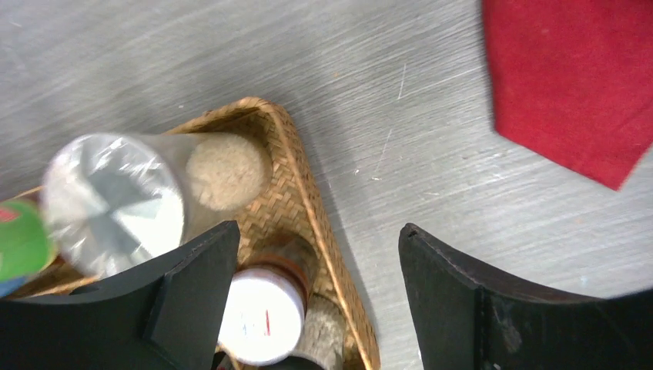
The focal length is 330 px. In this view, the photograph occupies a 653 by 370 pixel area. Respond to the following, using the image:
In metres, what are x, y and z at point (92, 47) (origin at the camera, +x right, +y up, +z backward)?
(-0.205, 0.126, -0.294)

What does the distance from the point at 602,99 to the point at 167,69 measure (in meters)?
0.344

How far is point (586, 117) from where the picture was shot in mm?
245

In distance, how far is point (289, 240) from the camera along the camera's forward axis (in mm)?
286

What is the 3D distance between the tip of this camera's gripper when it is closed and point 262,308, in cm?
9.2

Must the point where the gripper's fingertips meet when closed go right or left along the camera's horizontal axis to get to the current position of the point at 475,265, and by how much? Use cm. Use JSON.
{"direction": "right", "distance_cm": 4.6}

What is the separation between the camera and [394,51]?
26.6 cm

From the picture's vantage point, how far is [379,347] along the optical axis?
31.6 centimetres

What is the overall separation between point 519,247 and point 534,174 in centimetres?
6.3

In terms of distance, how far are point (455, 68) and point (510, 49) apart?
0.039 metres

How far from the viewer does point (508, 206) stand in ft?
0.911

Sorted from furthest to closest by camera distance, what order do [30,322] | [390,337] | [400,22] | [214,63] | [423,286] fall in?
[390,337]
[214,63]
[400,22]
[423,286]
[30,322]

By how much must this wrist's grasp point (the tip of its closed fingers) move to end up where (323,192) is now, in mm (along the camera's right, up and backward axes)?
(4, 15, -145)

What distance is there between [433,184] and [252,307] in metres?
0.174

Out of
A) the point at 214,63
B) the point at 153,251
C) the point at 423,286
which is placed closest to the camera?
the point at 423,286

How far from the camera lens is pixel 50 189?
14.8 cm

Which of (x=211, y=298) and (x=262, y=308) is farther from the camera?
(x=262, y=308)

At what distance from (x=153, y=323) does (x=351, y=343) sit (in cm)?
26.9

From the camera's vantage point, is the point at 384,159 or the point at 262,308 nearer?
the point at 262,308

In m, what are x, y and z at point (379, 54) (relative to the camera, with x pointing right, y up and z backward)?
(0.046, 0.109, -0.268)

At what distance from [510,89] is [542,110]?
29 mm

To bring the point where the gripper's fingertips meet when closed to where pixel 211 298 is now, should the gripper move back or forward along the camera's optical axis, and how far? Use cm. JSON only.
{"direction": "back", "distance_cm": 3.4}

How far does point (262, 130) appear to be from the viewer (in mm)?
288

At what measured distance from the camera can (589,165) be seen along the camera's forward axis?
0.852ft

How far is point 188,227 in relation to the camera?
0.158 meters

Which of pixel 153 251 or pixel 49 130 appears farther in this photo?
pixel 49 130

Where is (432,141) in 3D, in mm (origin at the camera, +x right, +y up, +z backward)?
(91, 39, -275)
